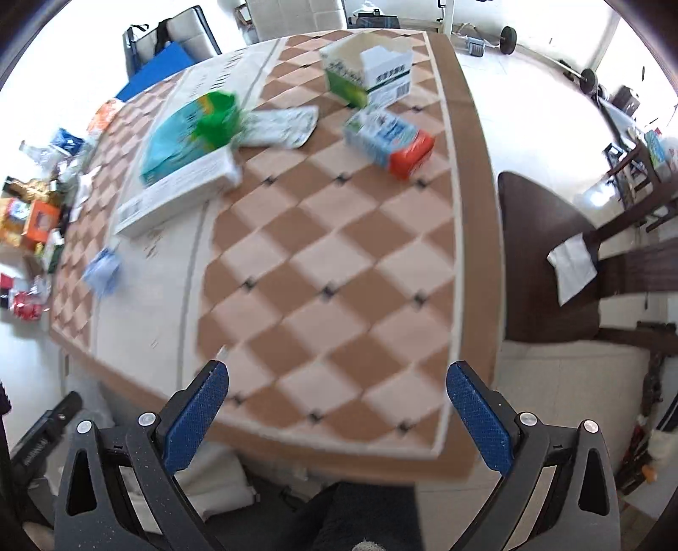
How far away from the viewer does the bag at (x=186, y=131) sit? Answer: 0.295 m.
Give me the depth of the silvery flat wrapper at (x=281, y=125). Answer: 0.298 m.
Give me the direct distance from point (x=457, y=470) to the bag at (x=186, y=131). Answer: 0.556 m.
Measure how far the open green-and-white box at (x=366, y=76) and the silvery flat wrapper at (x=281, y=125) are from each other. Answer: 0.134 m.
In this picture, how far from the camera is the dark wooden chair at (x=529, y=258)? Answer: 0.512 m.
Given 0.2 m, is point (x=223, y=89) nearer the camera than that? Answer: No.
